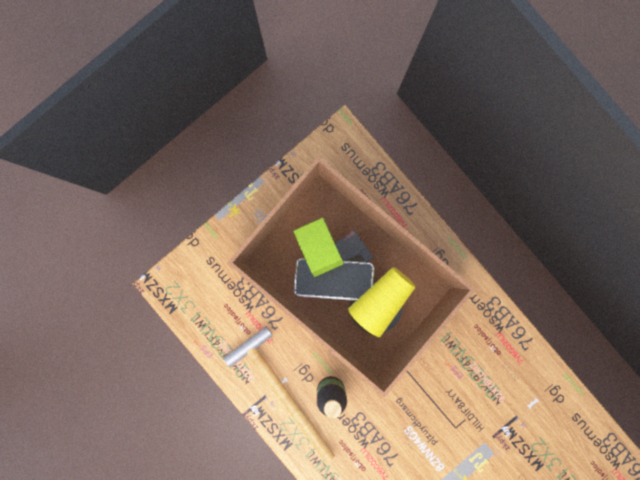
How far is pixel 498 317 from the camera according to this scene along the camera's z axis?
170.4 cm

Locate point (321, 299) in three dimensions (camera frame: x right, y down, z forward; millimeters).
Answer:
(3, 125, 1701)

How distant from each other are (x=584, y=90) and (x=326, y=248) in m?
0.537

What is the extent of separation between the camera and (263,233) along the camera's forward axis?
159.8 centimetres

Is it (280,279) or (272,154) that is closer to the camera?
(280,279)

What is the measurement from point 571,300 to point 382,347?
2.823 feet

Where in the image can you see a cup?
[382, 302]

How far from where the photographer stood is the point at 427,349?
1.701 m

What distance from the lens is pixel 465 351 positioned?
1701mm

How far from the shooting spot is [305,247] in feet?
5.008

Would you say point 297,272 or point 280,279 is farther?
point 280,279

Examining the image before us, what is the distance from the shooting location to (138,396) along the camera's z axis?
7.582 feet

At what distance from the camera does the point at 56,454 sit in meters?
2.305

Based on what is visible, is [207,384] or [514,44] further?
[207,384]

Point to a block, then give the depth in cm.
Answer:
(318, 247), 152.4 cm

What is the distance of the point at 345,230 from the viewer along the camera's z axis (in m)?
1.706

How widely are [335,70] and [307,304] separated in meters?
0.900

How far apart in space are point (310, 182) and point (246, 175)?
0.696 m

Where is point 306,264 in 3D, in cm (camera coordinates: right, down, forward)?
(-2.6, 4.8, 157.0)
